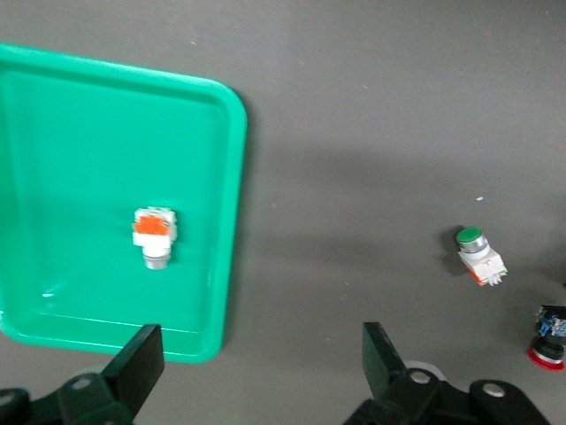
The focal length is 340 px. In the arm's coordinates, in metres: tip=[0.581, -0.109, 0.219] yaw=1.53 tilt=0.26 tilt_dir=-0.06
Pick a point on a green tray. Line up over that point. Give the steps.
Green tray: pixel (104, 141)
Spot straight below the gripper: (276, 204)
Offset right in the image: about -0.173 m
Offset up in the image: about 0.072 m
Image right, in the arm's axes = (cos(yaw), sin(yaw)) = (cos(1.53), sin(1.53)) = (0.041, 0.999)
Image up, in the arm's axes = (-sin(yaw), cos(yaw)) = (-0.999, 0.041)
Move = offset right * image right + offset up * image up = -0.173 * (0.041, 0.999) + 0.072 * (-0.999, 0.041) = (-0.079, -0.170) m
New position = tip + move = (0.581, -0.109) + (-0.079, -0.170) = (0.502, -0.279) m
Distance to move = sqrt((-0.079)^2 + (-0.170)^2) = 0.187 m
Lined up already (within 0.02 m)? 0.187 >= 0.02, so no
